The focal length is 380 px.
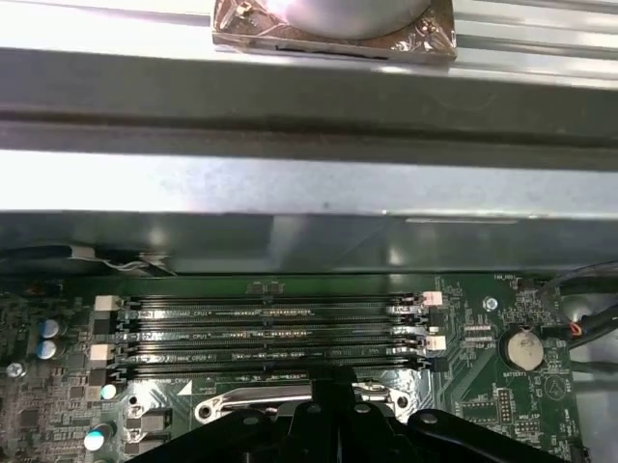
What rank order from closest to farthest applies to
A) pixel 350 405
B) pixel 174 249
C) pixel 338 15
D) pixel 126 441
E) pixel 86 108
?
pixel 86 108 → pixel 350 405 → pixel 174 249 → pixel 126 441 → pixel 338 15

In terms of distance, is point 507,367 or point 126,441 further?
point 507,367

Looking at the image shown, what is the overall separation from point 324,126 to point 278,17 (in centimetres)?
22.8

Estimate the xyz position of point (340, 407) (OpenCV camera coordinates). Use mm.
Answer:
(10, 52, 115)

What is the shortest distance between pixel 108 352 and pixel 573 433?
0.763 feet

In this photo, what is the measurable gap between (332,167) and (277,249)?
0.316 ft

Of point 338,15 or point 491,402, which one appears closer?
point 491,402

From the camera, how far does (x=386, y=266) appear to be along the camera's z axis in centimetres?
18.7

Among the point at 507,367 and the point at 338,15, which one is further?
the point at 338,15

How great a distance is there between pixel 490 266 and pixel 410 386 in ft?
0.240

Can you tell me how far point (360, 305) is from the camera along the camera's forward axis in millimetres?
194

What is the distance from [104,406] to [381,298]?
14.0 centimetres

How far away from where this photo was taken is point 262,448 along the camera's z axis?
0.315 ft

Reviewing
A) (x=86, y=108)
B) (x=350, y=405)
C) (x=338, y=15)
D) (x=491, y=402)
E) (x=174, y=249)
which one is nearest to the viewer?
(x=86, y=108)

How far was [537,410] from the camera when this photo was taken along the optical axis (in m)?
0.197

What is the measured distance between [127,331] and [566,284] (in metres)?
0.245

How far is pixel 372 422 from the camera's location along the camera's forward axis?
0.104m

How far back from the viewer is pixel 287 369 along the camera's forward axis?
7.24 inches

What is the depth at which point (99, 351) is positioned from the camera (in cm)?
15.9

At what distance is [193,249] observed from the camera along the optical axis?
14.6cm

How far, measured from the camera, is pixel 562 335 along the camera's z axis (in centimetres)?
20.2

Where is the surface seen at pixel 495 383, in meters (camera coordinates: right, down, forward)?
(0.098, 0.077, 0.197)

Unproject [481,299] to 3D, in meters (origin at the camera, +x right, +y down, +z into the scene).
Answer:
(0.093, 0.034, 0.205)
